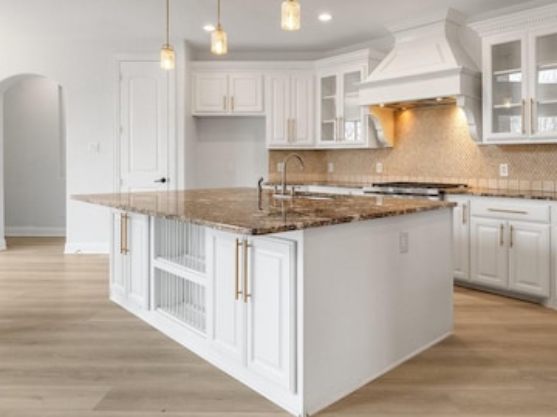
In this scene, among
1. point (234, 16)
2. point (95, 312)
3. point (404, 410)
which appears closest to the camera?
point (404, 410)

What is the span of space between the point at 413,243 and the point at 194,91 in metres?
4.04

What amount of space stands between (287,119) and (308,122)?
0.27 metres

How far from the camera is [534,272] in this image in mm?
3652

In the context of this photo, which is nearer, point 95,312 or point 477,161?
point 95,312

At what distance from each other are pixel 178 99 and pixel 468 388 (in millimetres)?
4502

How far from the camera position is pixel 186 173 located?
5806 mm

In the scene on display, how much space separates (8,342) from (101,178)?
300cm

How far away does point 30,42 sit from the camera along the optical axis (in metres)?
5.74

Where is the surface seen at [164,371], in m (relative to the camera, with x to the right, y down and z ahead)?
(-0.60, 0.87, 2.71)

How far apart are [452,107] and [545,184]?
1.22 m

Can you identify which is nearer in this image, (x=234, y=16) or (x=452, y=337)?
(x=452, y=337)

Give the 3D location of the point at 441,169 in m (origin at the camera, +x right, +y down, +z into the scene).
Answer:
(1.76, -0.43, 5.00)

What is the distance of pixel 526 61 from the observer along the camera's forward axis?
3861 mm

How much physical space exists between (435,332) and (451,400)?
72cm

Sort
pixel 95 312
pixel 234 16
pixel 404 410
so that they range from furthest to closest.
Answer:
1. pixel 234 16
2. pixel 95 312
3. pixel 404 410

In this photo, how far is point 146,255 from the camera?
349 centimetres

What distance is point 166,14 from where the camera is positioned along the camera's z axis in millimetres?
4601

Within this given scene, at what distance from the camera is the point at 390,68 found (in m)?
4.63

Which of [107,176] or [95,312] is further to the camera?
[107,176]

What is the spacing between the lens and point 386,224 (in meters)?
2.55

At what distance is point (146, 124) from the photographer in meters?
5.77

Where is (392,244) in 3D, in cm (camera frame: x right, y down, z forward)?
(63, 19, 260)
